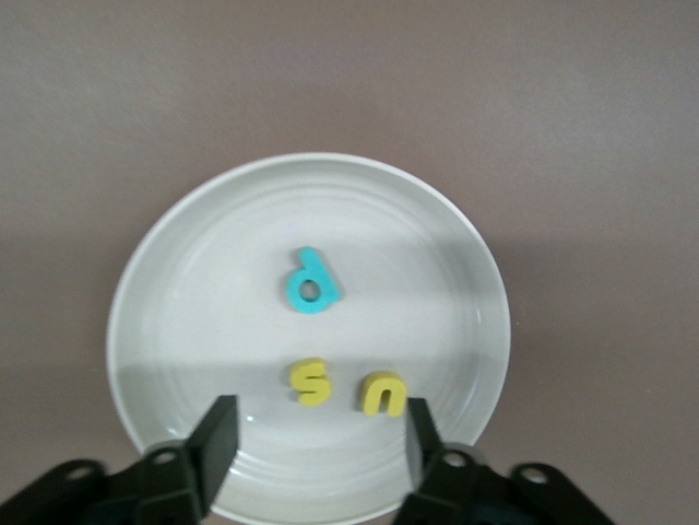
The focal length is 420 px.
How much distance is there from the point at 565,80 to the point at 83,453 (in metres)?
0.328

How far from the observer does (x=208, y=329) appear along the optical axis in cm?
21.8

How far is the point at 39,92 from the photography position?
19.2 cm

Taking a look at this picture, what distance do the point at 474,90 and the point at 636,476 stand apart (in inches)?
10.57

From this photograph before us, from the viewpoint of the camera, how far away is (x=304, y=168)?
196 mm

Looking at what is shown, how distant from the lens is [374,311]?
0.228m

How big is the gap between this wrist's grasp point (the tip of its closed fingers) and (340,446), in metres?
0.089

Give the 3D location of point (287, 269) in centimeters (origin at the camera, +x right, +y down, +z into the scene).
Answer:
(-3.3, 0.3, 21.8)

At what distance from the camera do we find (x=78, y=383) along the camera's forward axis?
0.720 ft

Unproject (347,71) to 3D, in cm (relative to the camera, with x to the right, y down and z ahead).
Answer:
(-0.2, -9.5, 20.8)

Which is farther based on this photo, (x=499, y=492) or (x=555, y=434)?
(x=555, y=434)

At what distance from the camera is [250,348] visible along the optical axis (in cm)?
22.3

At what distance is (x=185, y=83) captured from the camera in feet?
0.654

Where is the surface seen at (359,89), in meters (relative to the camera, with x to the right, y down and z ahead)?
(0.004, -0.087, 0.211)

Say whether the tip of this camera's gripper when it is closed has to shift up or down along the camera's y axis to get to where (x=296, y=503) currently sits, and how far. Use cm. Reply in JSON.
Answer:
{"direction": "down", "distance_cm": 7.4}

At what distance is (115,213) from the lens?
20.6 centimetres

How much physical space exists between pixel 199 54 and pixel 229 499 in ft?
0.747

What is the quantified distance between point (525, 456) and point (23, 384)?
0.289 meters

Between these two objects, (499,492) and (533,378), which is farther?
(533,378)

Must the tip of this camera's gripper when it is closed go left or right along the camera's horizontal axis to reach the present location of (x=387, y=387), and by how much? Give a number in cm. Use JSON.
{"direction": "right", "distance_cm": 3.0}

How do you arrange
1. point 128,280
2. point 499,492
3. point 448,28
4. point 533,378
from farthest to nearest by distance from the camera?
point 533,378 > point 448,28 > point 128,280 > point 499,492

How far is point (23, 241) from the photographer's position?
20.3cm

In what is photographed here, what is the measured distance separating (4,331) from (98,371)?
48 mm

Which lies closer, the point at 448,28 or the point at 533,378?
the point at 448,28

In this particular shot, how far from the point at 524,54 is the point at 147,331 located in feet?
0.781

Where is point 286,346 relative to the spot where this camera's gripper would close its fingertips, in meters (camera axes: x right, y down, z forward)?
(-0.024, -0.016, 0.062)

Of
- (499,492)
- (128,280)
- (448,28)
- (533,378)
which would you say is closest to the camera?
(499,492)
